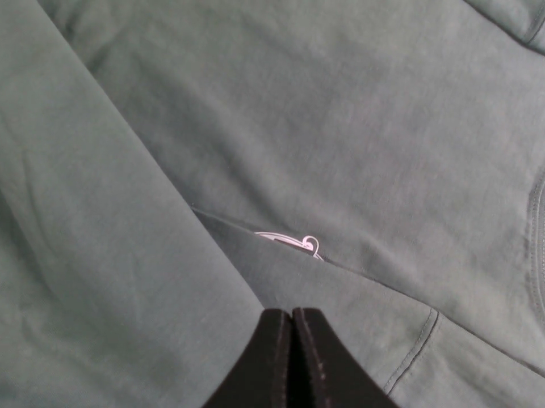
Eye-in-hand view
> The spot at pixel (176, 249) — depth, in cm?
About 22.7 cm
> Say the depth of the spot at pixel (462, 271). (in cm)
About 27.1 cm
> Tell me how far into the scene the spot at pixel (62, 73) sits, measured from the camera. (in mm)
About 235 mm
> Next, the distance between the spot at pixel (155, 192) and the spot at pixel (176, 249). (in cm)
About 2.8 cm
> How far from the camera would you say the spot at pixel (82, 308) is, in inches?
About 9.2 in
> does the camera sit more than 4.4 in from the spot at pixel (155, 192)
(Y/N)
Y
